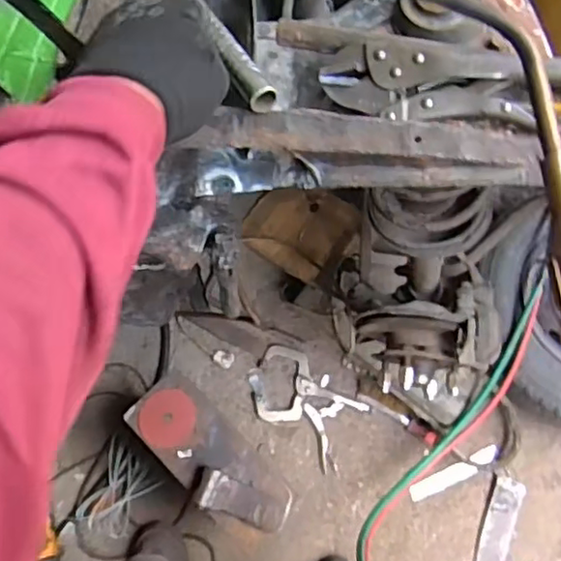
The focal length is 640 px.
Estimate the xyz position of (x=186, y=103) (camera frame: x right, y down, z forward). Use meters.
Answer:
(-0.054, -0.102, 0.364)

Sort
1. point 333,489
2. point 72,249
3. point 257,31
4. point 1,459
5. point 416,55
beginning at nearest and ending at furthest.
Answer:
point 1,459
point 72,249
point 416,55
point 257,31
point 333,489

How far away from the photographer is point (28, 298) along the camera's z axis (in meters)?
0.267

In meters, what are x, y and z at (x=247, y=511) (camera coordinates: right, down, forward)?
(-0.055, 0.385, 1.110)

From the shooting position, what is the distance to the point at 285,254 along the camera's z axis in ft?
4.735

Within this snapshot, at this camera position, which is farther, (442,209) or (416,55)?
(442,209)

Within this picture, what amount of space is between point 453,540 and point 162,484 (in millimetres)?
624

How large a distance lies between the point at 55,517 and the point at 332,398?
61.3 centimetres

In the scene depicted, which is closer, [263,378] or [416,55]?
[416,55]

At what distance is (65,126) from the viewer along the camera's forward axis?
30.0cm

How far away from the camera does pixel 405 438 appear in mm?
1427

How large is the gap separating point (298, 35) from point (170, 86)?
188mm

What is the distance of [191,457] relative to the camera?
3.768 feet

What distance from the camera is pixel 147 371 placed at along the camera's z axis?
1441mm

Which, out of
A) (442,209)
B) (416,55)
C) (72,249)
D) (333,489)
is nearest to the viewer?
(72,249)

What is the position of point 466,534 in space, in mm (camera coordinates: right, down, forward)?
(398, 537, 1386)

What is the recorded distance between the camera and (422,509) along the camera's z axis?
139.8 cm

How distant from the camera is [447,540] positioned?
1384 millimetres

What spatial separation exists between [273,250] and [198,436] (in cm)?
47.3

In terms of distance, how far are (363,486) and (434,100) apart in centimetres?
110.0

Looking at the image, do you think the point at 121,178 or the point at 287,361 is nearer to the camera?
the point at 121,178

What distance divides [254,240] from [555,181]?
1237 millimetres

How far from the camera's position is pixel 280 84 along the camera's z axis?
0.536 metres
